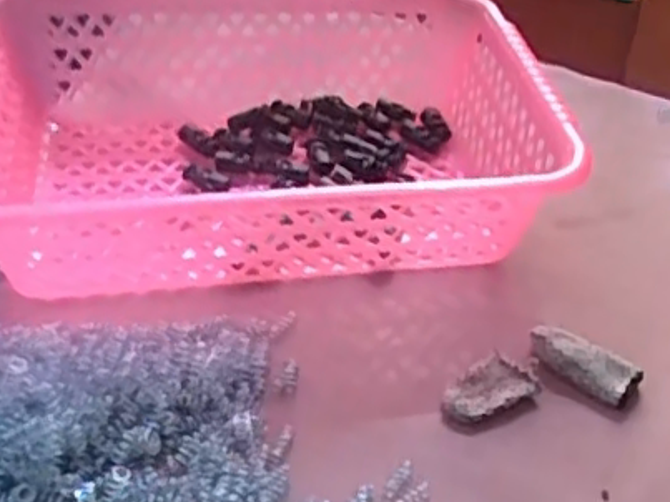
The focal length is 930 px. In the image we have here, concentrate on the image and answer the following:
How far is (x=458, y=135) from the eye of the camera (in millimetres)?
598

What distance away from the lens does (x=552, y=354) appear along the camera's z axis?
43.9 cm

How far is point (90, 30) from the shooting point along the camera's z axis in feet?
1.871

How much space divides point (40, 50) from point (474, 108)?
26.5 cm

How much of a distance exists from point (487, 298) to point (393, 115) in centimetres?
17.9

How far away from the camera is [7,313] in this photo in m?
0.466

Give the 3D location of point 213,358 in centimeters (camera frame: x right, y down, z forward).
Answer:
(-5.4, 4.8, 42.2)

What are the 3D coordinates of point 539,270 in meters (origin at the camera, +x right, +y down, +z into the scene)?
(0.112, 0.010, 0.502)

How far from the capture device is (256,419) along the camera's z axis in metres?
0.407

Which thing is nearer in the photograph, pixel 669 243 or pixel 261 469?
pixel 261 469

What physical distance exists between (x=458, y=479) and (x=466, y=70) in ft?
0.972

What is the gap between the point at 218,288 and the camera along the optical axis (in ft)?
1.562

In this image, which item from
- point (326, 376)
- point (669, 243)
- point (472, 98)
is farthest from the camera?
point (472, 98)

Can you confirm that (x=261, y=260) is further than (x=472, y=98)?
No

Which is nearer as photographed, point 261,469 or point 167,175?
point 261,469

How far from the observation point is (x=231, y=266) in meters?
0.466

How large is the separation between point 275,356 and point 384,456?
0.244 ft

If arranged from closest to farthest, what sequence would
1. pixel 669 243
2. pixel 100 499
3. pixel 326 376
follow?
1. pixel 100 499
2. pixel 326 376
3. pixel 669 243

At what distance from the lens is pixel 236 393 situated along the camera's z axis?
417 millimetres

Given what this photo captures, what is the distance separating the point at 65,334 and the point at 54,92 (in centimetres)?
20.3

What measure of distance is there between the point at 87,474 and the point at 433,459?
0.468ft

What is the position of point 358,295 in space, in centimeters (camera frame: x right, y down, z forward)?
(1.2, 2.3, 48.4)

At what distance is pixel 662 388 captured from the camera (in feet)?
1.430
